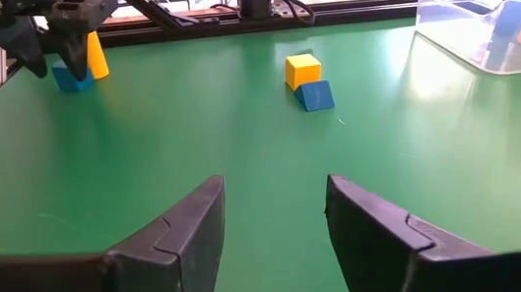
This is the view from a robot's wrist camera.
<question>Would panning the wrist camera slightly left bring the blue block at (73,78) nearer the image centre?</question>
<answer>Yes.</answer>
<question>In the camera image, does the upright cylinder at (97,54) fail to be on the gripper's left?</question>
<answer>No.</answer>
